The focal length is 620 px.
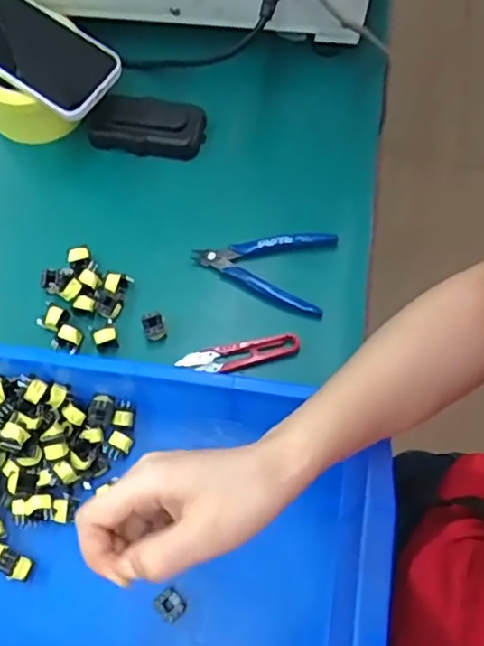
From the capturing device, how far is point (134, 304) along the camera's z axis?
1.785ft

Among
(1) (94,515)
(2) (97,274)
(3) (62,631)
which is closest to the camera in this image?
(1) (94,515)

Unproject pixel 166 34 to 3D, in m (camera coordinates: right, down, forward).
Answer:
(-0.072, -0.262, 0.613)

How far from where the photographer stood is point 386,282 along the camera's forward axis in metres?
1.60

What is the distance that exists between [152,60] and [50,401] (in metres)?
0.34

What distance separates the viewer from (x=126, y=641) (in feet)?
1.43

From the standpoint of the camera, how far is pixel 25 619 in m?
0.44

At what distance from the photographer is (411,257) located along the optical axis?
159.0 centimetres

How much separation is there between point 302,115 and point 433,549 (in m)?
0.41

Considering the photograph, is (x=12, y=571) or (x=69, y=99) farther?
(x=69, y=99)

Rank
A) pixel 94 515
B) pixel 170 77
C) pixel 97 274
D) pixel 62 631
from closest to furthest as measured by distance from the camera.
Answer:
pixel 94 515
pixel 62 631
pixel 97 274
pixel 170 77

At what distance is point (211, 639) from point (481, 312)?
0.30 m

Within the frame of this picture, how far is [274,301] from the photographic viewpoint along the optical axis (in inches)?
21.36

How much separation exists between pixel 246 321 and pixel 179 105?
0.21m

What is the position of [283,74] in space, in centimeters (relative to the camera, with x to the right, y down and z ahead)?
(3.5, -22.1, 60.5)

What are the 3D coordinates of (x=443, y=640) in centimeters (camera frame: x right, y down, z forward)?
(15.4, 24.3, 46.4)

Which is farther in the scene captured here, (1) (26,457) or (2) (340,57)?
(2) (340,57)

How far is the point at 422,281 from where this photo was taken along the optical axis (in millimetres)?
1626

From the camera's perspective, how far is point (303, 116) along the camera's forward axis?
623 mm

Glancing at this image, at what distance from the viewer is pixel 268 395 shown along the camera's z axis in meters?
0.43

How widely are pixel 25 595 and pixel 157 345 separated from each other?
0.23m

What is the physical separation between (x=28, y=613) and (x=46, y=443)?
13.0cm
